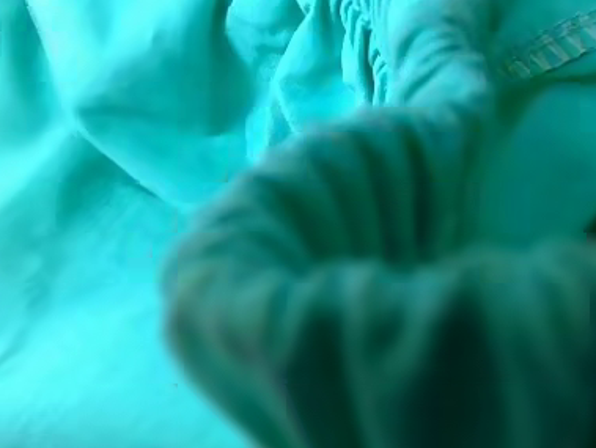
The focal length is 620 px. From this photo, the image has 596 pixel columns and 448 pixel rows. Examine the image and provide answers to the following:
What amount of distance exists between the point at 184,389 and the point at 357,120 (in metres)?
0.06

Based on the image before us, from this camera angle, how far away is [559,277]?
7.9 cm

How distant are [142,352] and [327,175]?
63 millimetres

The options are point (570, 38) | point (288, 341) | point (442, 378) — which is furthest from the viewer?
point (570, 38)

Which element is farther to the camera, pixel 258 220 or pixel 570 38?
pixel 570 38

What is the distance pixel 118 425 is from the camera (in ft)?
0.40

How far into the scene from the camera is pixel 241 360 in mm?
43

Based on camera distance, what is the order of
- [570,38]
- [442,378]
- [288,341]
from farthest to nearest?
1. [570,38]
2. [442,378]
3. [288,341]

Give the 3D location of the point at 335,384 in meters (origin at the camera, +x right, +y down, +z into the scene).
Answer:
(0.004, 0.016, 0.060)

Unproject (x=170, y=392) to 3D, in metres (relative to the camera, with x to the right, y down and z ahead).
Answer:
(-0.023, 0.031, 0.116)

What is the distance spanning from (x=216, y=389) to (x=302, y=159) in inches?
0.98

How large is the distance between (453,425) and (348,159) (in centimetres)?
3.6

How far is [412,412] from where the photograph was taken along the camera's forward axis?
0.243ft

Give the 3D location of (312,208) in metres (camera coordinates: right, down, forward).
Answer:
(0.002, -0.002, 0.066)

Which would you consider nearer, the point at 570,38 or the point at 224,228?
the point at 224,228

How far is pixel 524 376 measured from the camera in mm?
75

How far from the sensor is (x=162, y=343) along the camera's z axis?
0.10m

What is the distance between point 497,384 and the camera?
0.247 feet

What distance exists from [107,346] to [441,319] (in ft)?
0.25

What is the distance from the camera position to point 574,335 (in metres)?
0.08

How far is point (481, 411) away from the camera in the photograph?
0.08 metres
